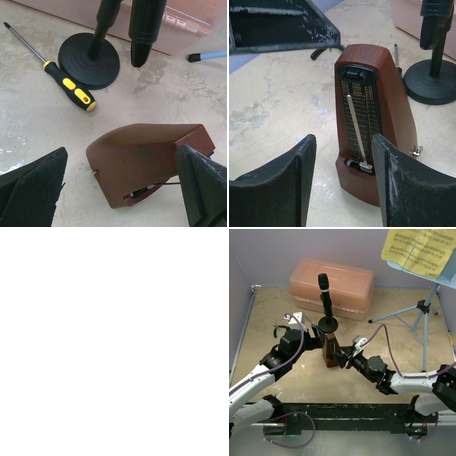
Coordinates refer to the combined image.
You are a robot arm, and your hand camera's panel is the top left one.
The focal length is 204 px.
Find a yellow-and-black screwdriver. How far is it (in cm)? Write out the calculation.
Location: (59, 78)
Opposite edges: (7, 23), (93, 109)
Span in the image = sqrt((93 - 7)**2 + (109 - 23)**2) = 122 px
True span ~ 20.0 cm
Depth = focal length * true span / span in the image = 204 * 20.0 / 122 = 33.4 cm
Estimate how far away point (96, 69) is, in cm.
34.9
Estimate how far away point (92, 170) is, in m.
0.314
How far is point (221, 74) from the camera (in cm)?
49.7
